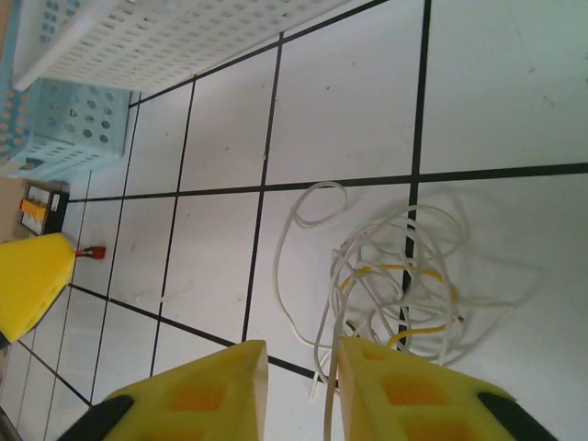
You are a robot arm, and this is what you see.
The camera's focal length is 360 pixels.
### What's the camera depth reading for pixel [119, 94]? I need it in centimeters. Roughly is fine.
37

### Looking at this photo, would you say pixel [77, 138] is nearer to the camera than pixel [168, 13]? Answer yes or no.
No.

### From the camera, how far is pixel [421, 302]? I need it in centimeters. Roughly is fine.
16

### Quick one: how much further out is pixel [536, 121] than pixel [252, 368]? I need it in centimeters. Roughly is fine.
6

### How far back from the lens is pixel [399, 367]? I need it in centimeters. Roughly is fine.
7

### How much distance lies between pixel [399, 367] and pixel [536, 121], point to point? I need it in centimeters. Roughly is fine.
12

